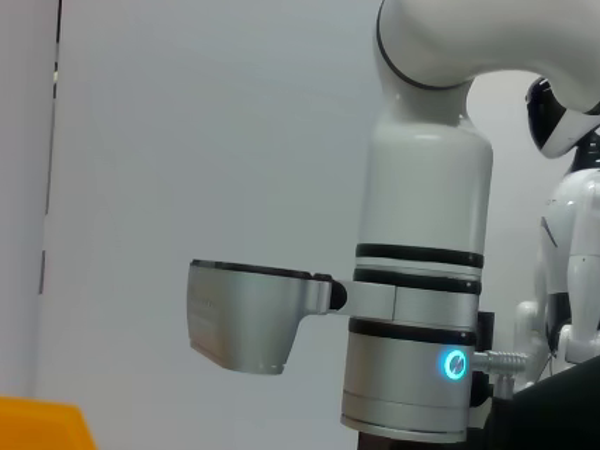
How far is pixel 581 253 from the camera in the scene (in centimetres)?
185.9

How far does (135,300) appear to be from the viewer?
84.3 centimetres

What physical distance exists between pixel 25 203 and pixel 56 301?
105 mm

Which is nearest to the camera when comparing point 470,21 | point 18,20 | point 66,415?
point 470,21

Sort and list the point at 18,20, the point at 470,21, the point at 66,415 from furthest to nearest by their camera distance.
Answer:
the point at 18,20 > the point at 66,415 > the point at 470,21

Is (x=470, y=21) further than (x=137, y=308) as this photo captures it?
No

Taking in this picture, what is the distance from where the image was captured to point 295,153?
82.2 centimetres

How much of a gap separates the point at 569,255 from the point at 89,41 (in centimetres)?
135.5

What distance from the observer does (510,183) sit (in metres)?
2.758

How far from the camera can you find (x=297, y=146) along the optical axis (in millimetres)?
822

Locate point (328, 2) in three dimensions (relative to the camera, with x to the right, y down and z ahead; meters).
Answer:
(0.026, -0.209, 0.820)

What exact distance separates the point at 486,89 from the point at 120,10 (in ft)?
6.860

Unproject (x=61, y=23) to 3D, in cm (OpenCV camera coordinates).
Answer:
(-24.0, -20.2, 86.3)

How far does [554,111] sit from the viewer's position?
206.2 cm

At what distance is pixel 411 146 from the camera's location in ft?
1.472

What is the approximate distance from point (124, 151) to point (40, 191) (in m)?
0.094

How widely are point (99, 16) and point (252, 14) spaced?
0.512ft

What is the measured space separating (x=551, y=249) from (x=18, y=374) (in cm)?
152.4

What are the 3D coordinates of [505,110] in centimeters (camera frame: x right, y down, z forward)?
(64.5, -36.0, 277.3)

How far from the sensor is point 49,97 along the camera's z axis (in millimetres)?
859

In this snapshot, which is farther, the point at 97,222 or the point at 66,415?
the point at 97,222

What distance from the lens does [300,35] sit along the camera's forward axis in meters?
0.823

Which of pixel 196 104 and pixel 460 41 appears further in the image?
pixel 196 104
